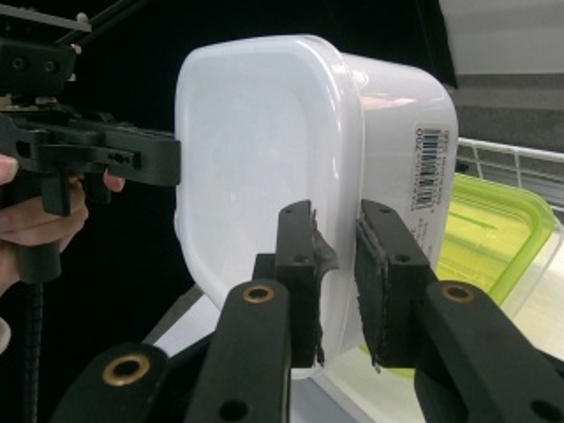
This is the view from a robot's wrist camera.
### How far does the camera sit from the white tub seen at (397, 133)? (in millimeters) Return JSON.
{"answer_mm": 122}

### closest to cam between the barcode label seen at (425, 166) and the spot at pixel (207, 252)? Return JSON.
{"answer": "barcode label seen at (425, 166)"}

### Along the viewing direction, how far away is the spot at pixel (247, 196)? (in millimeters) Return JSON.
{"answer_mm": 169}

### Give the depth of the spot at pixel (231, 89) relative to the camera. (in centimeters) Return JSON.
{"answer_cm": 16.4}

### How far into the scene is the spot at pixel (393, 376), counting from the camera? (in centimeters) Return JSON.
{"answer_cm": 20.2}

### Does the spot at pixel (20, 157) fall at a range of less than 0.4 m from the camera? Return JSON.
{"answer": true}

